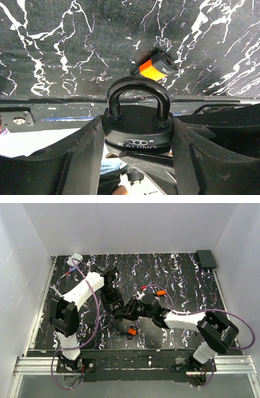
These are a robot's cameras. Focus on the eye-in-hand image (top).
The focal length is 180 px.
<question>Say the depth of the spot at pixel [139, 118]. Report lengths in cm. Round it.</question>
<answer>13 cm</answer>
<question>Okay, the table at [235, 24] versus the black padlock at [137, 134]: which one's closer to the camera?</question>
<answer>the black padlock</answer>
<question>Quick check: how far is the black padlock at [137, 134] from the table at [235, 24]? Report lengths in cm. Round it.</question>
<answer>22 cm</answer>
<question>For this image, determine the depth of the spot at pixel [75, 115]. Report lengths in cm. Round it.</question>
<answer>39 cm</answer>
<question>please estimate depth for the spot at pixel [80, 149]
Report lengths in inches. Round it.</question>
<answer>3 in</answer>
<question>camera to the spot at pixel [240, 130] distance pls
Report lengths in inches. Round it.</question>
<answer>6 in</answer>
